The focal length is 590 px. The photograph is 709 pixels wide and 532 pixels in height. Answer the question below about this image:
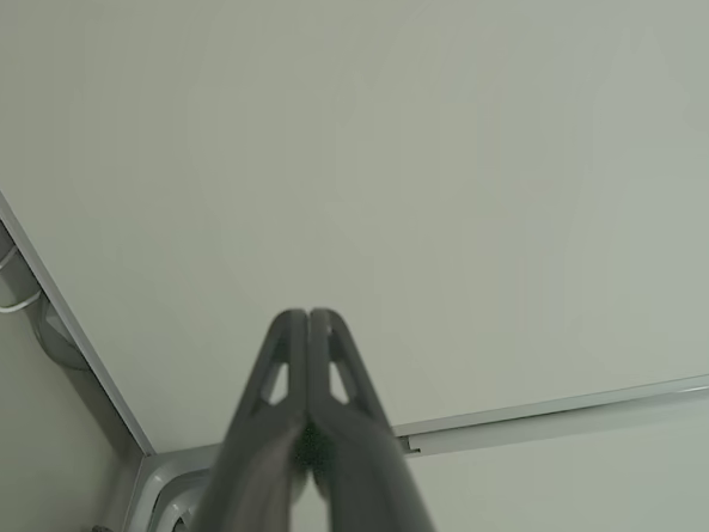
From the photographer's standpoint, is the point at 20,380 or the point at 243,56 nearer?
the point at 243,56

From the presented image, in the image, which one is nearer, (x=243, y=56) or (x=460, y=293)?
(x=243, y=56)

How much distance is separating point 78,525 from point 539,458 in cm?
72.8

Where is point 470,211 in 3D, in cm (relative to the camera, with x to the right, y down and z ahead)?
(14.3, -6.8, 73.6)

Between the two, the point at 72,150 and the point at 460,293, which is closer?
the point at 72,150

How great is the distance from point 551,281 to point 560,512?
1.589ft

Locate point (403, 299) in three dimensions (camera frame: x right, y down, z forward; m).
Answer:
(0.067, 0.046, 0.802)

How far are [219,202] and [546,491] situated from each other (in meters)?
0.735

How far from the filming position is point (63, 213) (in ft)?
2.379

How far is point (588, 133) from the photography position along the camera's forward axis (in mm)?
690

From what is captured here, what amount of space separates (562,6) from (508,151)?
15.9 centimetres

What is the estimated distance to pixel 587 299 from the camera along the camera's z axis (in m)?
0.805

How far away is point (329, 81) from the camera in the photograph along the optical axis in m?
0.653

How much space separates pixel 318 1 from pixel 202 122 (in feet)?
0.609

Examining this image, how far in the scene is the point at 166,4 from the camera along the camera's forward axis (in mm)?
608

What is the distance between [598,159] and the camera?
2.312 feet

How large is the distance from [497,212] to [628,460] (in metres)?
0.521

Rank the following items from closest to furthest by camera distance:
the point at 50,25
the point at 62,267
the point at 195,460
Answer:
the point at 50,25, the point at 62,267, the point at 195,460

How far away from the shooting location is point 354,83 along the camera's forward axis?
2.149 ft

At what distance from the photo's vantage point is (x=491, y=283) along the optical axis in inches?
31.17

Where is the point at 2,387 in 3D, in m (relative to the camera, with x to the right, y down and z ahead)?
(-0.469, 0.163, 0.746)

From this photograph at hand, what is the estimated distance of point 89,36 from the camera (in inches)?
24.45

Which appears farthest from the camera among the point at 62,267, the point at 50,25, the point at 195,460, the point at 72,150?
the point at 195,460
